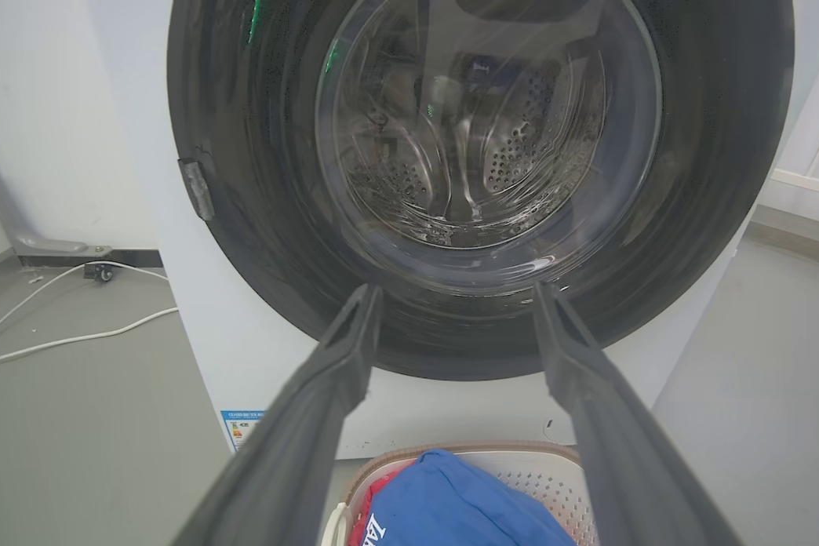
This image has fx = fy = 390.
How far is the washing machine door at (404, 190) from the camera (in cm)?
33.3
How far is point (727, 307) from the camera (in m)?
1.047
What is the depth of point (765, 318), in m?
1.013
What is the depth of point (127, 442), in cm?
58.7
